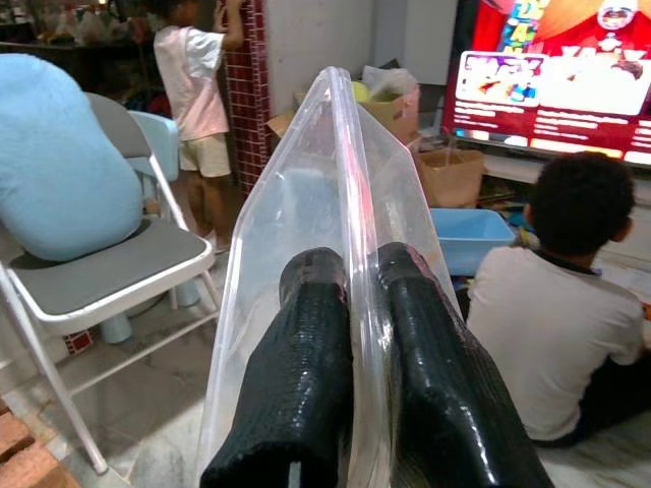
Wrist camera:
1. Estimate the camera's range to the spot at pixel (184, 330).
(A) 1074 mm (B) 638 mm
A
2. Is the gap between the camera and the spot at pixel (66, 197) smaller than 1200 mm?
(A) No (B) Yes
B
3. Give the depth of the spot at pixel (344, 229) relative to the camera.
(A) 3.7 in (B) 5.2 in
A
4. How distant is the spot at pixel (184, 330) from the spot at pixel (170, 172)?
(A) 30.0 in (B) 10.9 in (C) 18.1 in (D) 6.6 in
C
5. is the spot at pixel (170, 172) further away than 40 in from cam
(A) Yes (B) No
A
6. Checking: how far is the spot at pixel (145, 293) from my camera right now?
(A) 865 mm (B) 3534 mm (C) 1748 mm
A
